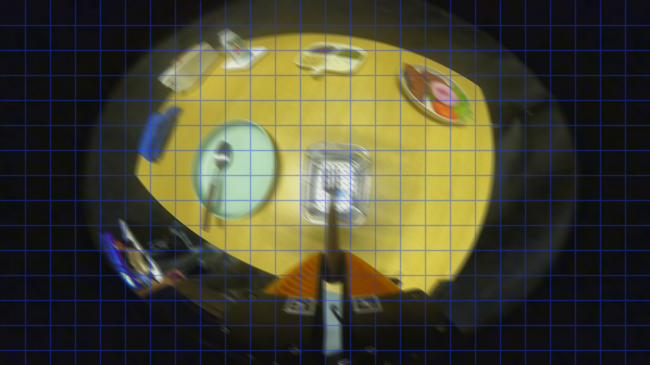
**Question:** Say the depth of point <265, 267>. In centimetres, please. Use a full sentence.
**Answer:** The distance from the camera to point <265, 267> comes out to 28.5cm.

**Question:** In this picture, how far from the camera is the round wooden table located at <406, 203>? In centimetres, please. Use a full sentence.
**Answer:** The z-distance from the camera to the round wooden table located at <406, 203> is 27.5cm.

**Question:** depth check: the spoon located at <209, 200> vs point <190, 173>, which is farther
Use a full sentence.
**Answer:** Of the spoon located at <209, 200> and point <190, 173>, the one sitting further away is point <190, 173>.

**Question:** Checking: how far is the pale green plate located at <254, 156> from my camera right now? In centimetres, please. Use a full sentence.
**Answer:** The distance between the lens and the pale green plate located at <254, 156> is 29.1cm.

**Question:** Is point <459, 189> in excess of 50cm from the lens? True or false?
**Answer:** False

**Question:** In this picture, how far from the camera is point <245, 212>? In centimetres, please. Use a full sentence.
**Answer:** Along the camera's viewing axis, point <245, 212> is 27.8cm out.

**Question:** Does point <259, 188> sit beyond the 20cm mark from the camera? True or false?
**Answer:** True

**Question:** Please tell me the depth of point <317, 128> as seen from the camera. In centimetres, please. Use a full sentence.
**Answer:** The distance from the camera to point <317, 128> comes out to 29.7cm.

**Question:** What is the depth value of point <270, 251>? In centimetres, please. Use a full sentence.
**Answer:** Point <270, 251> lies at roughly 28.6cm from the camera.

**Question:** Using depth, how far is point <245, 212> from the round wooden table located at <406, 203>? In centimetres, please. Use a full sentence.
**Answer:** Point <245, 212> and the round wooden table located at <406, 203> are 29.3cm apart.

